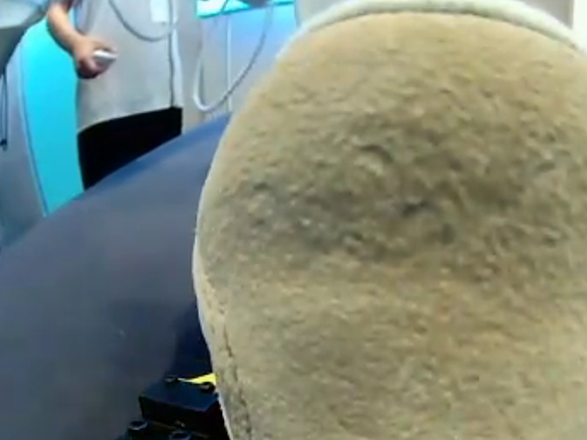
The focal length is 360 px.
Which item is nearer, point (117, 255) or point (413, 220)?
point (413, 220)

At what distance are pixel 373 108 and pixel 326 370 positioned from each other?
3.4 cm

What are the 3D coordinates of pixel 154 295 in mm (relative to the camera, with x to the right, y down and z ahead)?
(-87, 43, 206)

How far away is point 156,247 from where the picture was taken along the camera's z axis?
261mm

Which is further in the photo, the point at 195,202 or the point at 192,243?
the point at 195,202

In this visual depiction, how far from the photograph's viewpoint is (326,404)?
0.044 metres

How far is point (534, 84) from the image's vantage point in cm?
3.5

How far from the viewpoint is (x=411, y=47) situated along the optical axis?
0.039 meters

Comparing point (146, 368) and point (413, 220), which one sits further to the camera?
point (146, 368)

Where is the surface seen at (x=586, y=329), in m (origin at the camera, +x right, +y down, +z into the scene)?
(0.039, 0.016, 0.036)

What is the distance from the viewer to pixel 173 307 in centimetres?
19.4

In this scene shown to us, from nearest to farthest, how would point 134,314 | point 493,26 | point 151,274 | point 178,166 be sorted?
1. point 493,26
2. point 134,314
3. point 151,274
4. point 178,166

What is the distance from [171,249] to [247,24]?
1.891 m

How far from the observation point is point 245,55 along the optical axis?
1.874 meters

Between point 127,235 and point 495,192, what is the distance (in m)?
0.301

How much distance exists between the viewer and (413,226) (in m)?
0.041

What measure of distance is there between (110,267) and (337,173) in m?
0.248

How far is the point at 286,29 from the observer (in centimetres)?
177.7

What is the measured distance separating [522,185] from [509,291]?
0.014 meters

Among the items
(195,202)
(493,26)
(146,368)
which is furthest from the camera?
(195,202)

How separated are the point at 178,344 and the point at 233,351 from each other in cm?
13.0

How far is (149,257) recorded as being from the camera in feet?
0.815

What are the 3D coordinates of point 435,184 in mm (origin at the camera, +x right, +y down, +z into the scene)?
(16, -4, 39)
